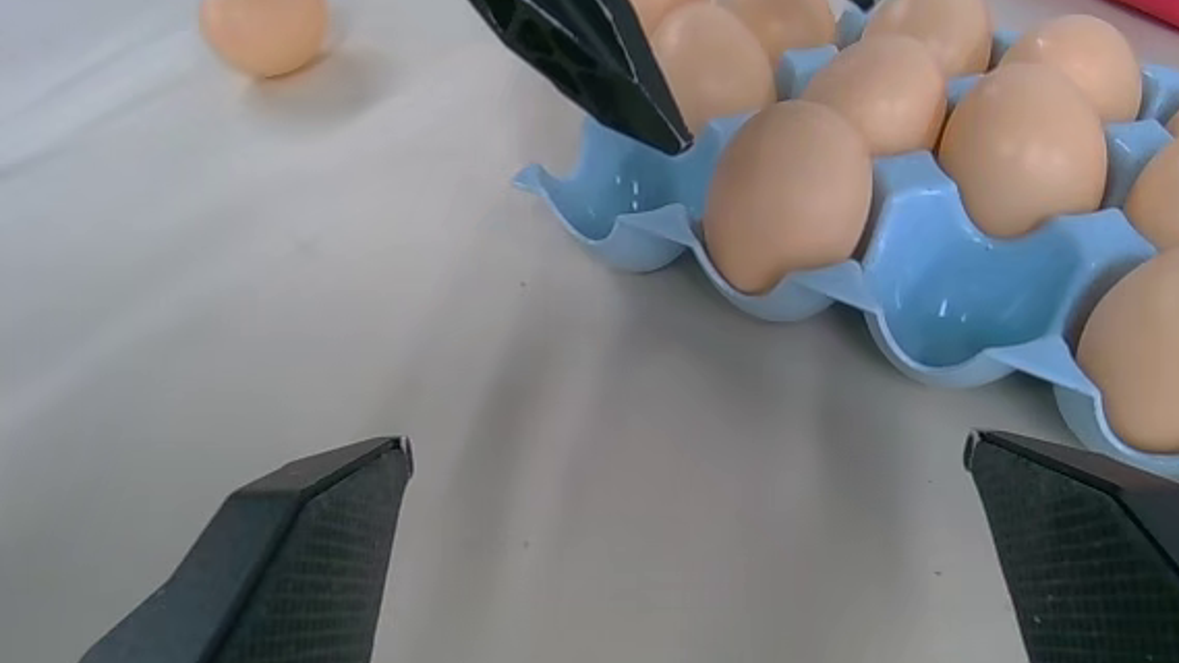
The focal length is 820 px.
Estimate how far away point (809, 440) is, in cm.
19.5
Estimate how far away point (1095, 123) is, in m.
0.199
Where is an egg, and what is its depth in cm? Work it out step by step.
Location: (794, 177)
Endpoints: (703, 225), (869, 159)
Size in pixels = sqrt((869 - 703)**2 + (225 - 159)**2) = 179 px
Actual size ~ 4.3 cm
Distance from the camera = focal length * actual size / size in pixels = 820 * 4.3 / 179 = 19.7 cm
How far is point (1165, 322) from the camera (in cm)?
15.6
